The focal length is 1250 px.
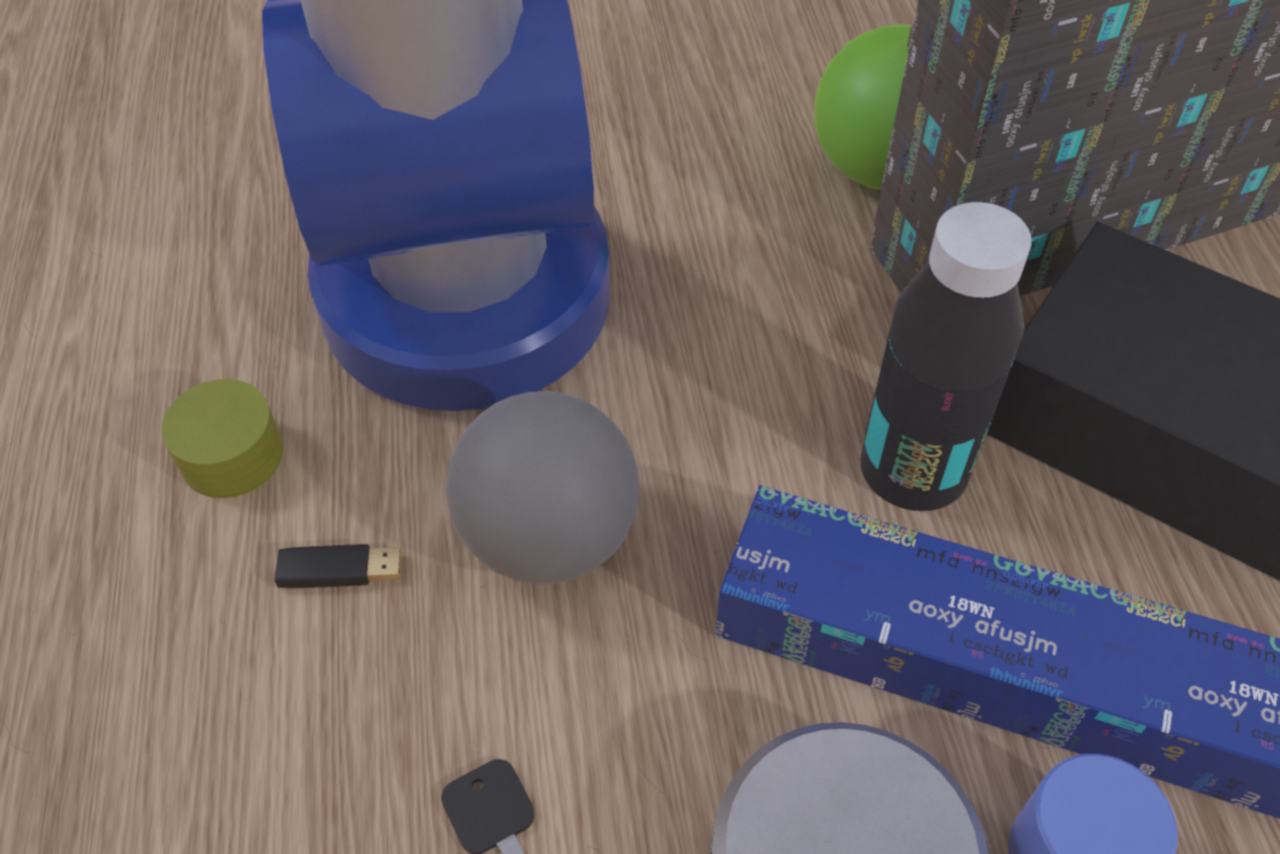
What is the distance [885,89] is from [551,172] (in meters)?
0.180

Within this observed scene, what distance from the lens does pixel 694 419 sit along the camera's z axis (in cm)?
52.2

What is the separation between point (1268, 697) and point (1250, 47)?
0.814ft

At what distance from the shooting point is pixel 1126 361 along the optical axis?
1.556 feet

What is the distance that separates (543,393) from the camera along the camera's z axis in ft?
1.484

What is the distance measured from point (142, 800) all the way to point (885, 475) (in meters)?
0.293

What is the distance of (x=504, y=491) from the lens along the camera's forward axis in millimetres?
427

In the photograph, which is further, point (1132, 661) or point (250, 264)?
point (250, 264)

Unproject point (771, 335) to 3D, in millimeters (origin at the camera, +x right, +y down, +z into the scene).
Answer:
(58, -40, 549)

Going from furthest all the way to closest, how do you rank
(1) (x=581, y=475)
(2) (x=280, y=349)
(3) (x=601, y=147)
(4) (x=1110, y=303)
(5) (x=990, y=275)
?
(3) (x=601, y=147)
(2) (x=280, y=349)
(4) (x=1110, y=303)
(1) (x=581, y=475)
(5) (x=990, y=275)

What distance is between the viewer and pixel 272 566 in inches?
19.00

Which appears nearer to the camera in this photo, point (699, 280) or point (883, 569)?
point (883, 569)

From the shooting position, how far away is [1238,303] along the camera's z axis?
49.1cm

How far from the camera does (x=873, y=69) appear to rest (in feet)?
1.812

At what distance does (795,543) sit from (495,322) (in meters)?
0.155

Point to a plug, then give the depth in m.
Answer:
(336, 566), 0.473 m

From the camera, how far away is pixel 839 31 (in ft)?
2.214

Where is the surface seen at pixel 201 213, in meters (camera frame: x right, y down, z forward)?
(-0.209, -0.102, 0.597)

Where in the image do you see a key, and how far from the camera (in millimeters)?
[489,808], 423 millimeters
